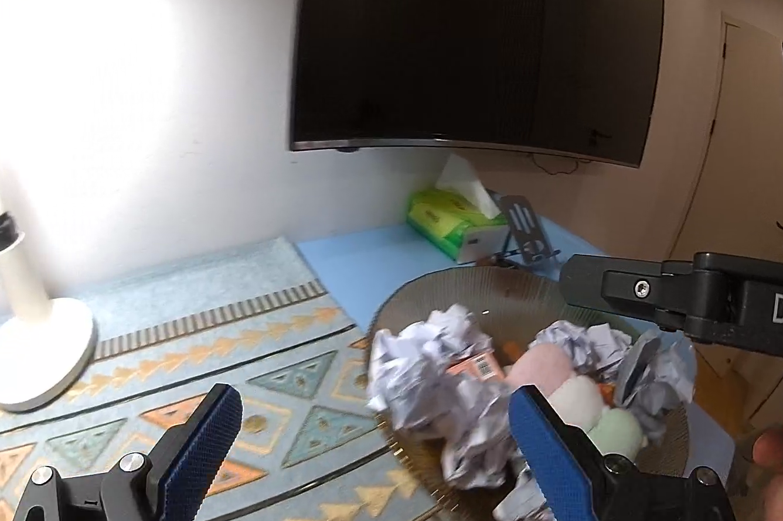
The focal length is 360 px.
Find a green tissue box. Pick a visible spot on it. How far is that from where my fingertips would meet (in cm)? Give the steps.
Where the fingertips would meet: at (371, 382), depth ≈ 13.1 cm
Green tissue box: at (445, 218), depth ≈ 48.7 cm
Ahead = object depth − fingertip depth = 48.7 − 13.1 = 35.6 cm
Right of the fingertips ≈ 10.3 cm
Down from the fingertips ≈ -13.1 cm
Straight-line distance = √(ahead² + right² + down²) = √(35.6² + 10.3² + (-13.1)²) = 39.3 cm
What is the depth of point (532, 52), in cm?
38.3
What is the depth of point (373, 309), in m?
0.385
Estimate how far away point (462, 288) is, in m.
0.328
